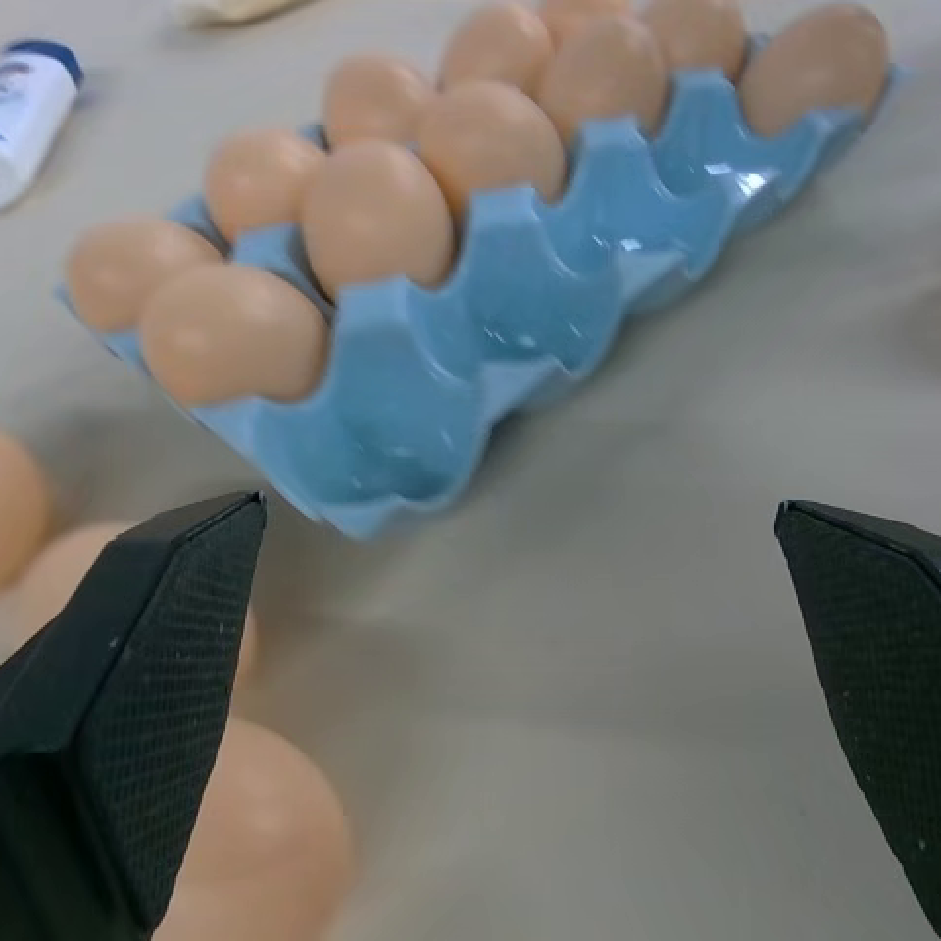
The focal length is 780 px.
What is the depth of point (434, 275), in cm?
18.5
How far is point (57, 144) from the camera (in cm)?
39.1
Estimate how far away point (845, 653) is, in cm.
8.6
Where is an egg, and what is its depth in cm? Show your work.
Position in the image: (379, 224)
Opposite edges: (302, 222), (450, 210)
Apparent span = sqrt((450 - 302)**2 + (222 - 210)**2) = 148 px
Actual span ~ 3.5 cm
Depth = focal length * actual span / apparent span = 780 * 3.5 / 148 = 18.4 cm
